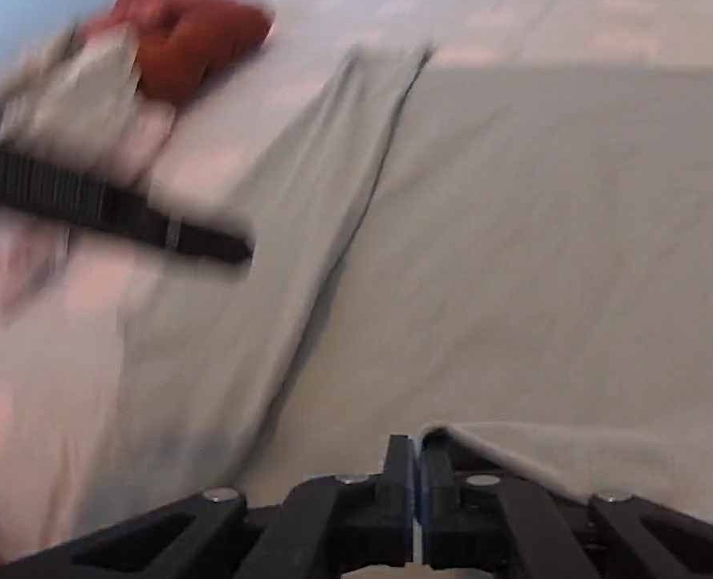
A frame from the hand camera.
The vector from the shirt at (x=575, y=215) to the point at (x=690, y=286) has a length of 9.4 cm.
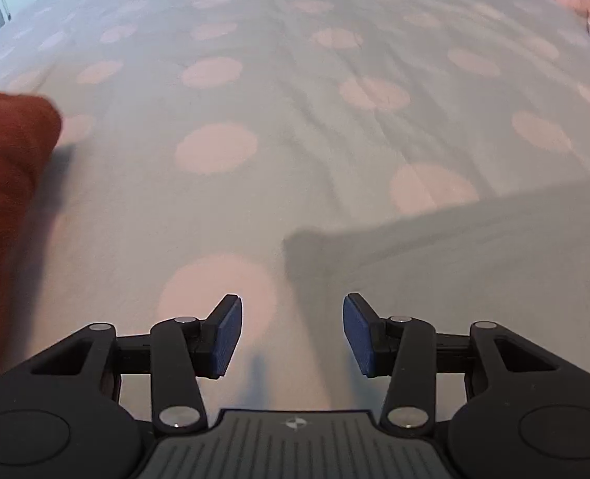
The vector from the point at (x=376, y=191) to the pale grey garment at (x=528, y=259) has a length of 12.4 cm.
